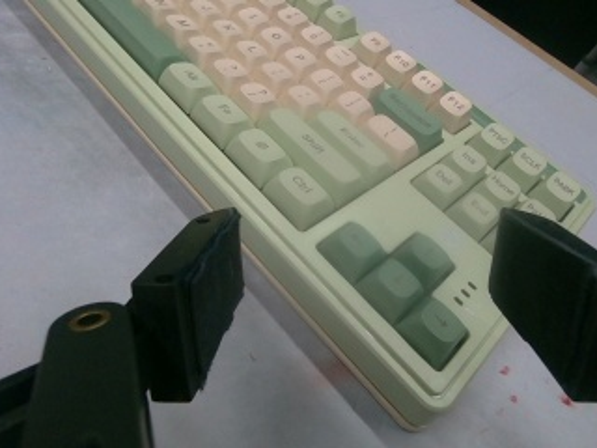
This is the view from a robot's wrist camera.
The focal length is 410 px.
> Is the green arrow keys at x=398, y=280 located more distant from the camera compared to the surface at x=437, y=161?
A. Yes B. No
B
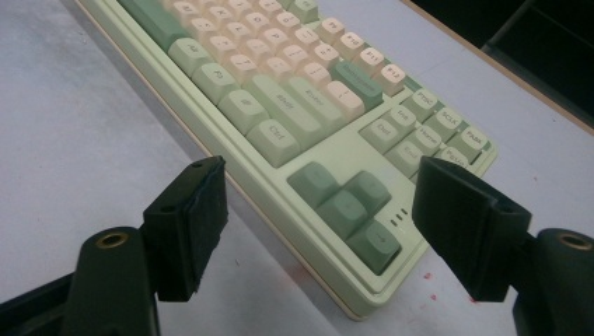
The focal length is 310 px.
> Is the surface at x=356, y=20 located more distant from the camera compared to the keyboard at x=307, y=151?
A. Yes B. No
A
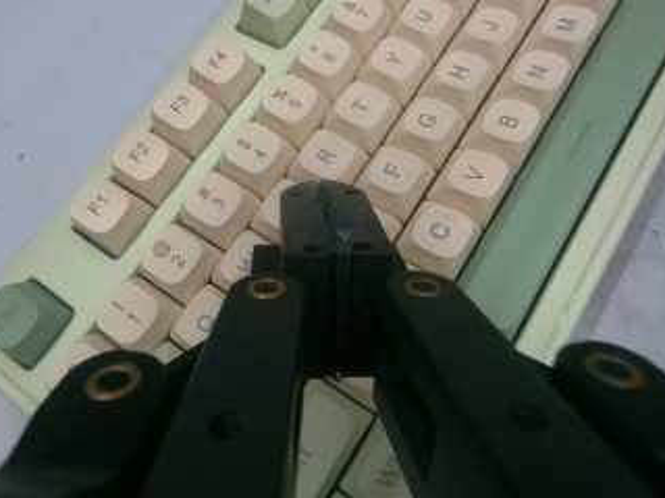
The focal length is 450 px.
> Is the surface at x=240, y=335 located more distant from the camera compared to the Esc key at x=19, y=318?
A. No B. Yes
A
